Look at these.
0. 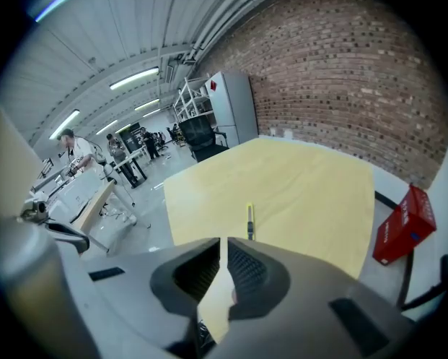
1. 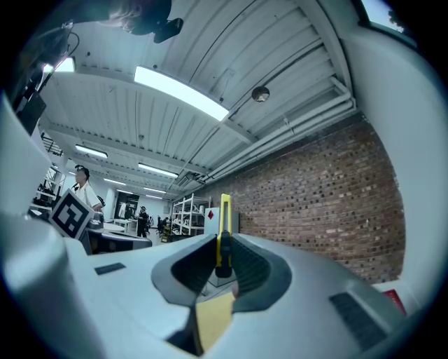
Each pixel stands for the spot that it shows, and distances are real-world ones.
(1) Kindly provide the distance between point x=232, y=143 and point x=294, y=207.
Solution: Roughly 1731mm
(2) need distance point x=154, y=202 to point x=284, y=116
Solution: Roughly 5764mm
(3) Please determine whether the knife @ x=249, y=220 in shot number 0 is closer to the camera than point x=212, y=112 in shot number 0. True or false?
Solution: True
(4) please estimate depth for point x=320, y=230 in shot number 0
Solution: Roughly 137mm
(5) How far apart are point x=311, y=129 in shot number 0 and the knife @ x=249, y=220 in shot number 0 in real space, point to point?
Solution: Roughly 1609mm
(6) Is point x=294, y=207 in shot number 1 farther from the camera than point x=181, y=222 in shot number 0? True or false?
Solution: True
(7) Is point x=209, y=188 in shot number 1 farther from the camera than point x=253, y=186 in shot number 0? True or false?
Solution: True
